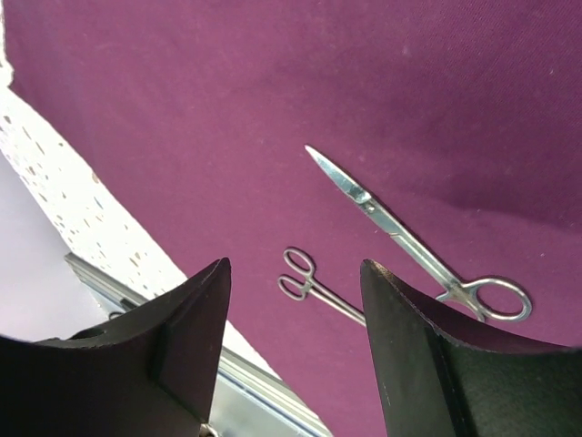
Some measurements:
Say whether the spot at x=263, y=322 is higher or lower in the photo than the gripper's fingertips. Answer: Lower
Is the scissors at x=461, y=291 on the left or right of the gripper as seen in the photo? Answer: Right
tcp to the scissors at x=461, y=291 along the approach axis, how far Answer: 0.010 meters
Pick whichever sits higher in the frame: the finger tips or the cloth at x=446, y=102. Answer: The cloth at x=446, y=102
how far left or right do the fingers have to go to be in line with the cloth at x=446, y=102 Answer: Right: 0.058 meters
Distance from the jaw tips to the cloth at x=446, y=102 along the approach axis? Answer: 0.041 meters
